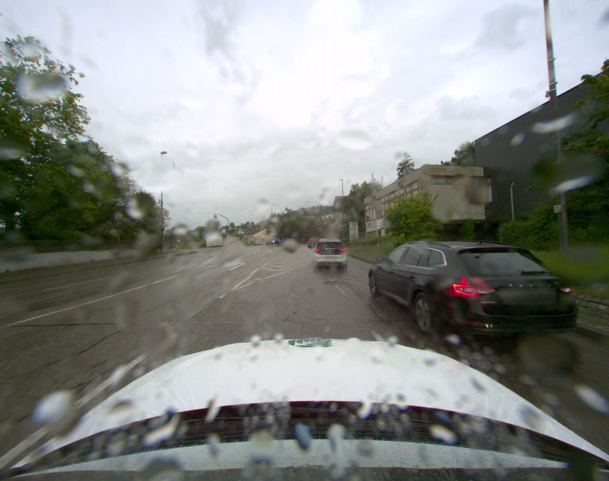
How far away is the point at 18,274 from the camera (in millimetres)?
13258

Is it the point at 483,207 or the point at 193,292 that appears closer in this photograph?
the point at 193,292

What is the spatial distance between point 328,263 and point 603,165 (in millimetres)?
11456

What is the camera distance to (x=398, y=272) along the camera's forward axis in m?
5.40

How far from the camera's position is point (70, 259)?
17.1m

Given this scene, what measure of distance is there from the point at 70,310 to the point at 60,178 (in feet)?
40.5

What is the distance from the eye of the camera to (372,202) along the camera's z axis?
36.9 m

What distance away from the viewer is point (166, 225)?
26.5 meters

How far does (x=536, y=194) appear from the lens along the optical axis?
20.2 m

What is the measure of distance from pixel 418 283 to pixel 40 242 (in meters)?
19.7

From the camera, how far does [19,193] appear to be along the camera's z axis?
520 inches

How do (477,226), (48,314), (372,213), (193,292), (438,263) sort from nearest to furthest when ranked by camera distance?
(438,263)
(48,314)
(193,292)
(477,226)
(372,213)

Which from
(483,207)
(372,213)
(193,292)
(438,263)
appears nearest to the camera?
(438,263)

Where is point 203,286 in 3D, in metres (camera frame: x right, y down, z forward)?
(-3.29, 1.47, 8.91)

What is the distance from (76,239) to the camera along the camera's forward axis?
19372mm

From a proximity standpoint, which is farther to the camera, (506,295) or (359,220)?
(359,220)

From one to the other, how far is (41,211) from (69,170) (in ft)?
9.23

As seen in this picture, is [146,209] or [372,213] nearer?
[146,209]

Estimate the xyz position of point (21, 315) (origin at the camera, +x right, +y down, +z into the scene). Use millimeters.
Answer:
(-6002, 1575, 5824)

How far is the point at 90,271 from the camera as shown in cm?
1516

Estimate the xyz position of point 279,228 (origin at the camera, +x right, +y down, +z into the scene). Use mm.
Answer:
(-6321, -2952, 69734)

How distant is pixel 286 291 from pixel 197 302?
2.38 metres

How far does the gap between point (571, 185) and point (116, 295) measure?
18707mm
